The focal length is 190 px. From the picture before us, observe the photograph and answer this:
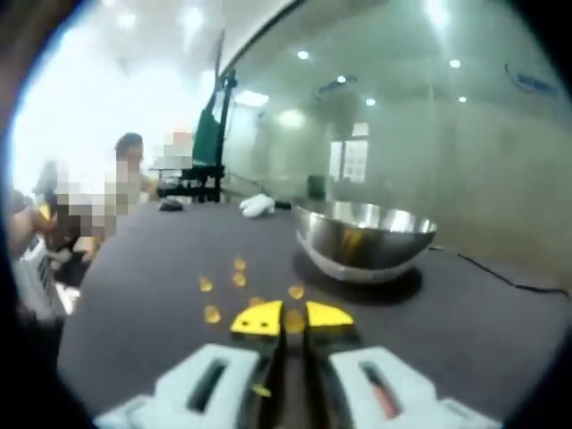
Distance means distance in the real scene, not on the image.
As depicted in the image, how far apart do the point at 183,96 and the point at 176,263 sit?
318.6 cm

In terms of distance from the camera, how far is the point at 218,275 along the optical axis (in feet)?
0.72

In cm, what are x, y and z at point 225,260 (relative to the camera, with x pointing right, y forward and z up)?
(-10.4, 26.7, -6.6)

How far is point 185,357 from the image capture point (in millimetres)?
92

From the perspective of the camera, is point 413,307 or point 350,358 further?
point 413,307

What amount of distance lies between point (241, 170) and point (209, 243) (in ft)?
3.79

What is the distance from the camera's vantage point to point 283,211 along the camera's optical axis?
71.1 cm

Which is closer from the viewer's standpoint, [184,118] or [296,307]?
[296,307]

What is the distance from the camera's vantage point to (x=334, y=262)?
7.42 inches

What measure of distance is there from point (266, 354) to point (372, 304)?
0.544 feet

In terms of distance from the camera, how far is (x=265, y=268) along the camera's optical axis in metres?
0.26

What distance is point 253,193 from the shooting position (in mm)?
1242

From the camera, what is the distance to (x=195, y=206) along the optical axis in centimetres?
66.7

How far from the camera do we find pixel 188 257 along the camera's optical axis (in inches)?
10.00

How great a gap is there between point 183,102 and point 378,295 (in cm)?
333.8

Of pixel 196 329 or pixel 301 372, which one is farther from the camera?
pixel 196 329

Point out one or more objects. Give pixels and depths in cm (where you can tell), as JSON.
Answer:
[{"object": "stainless steel bowl", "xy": [365, 237], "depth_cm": 15.8}, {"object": "dark table", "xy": [500, 331]}]

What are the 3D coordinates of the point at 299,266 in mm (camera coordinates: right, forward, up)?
(8, 271, -73)
